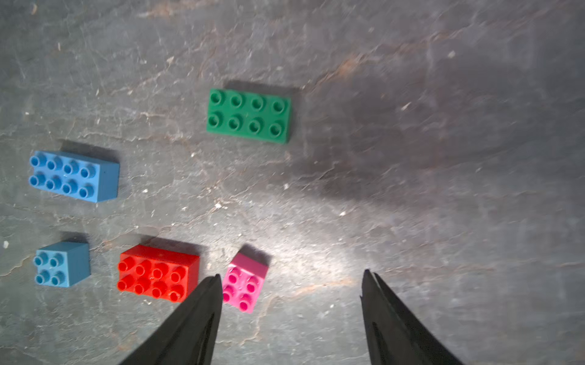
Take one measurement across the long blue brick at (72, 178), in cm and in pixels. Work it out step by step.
Actual span ~ 3.4 cm
Edges: (69, 196), (78, 155)
Span in the image = sqrt((78 - 69)**2 + (196 - 155)**2) = 42 px
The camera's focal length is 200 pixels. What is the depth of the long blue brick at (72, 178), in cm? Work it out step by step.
Distance = focal length * actual span / span in the image = 200 * 3.4 / 42 = 16.2 cm
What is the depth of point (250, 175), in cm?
18.1
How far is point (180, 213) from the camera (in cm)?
19.1
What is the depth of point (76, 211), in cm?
20.2
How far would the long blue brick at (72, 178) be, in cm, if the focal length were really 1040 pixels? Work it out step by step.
Distance = focal length * actual span / span in the image = 1040 * 3.4 / 42 = 84.2 cm
